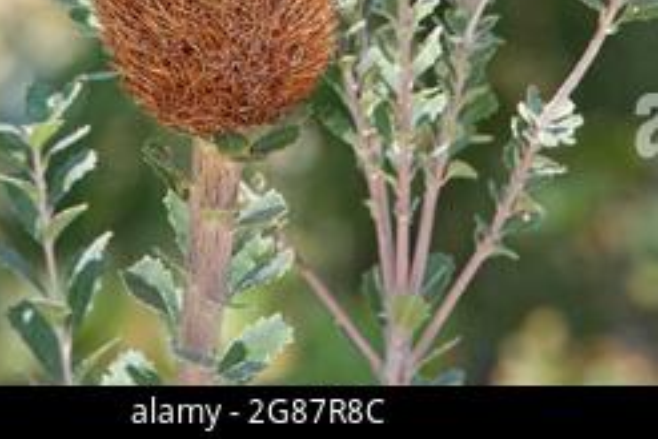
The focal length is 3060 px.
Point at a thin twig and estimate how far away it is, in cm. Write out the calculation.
Pixel: (339, 317)
Opposite edges: (297, 256), (382, 373)
Size in pixels = √((382 − 297)² + (373 − 256)²) = 145 px
Physical size ≈ 4.3 cm
Depth = focal length × physical size ÷ size in pixels = 3060 × 4.3 ÷ 145 = 90.7 cm
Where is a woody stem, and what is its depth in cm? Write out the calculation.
Pixel: (206, 262)
Opposite edges: (198, 384), (214, 145)
Size in pixels = √((214 − 198)² + (384 − 145)²) = 240 px
Physical size ≈ 6.6 cm
Depth = focal length × physical size ÷ size in pixels = 3060 × 6.6 ÷ 240 = 84.2 cm
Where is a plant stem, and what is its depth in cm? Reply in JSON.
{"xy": [526, 160], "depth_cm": 85.3}
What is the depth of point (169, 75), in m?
0.81
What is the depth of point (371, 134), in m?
0.89
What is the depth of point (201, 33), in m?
0.80
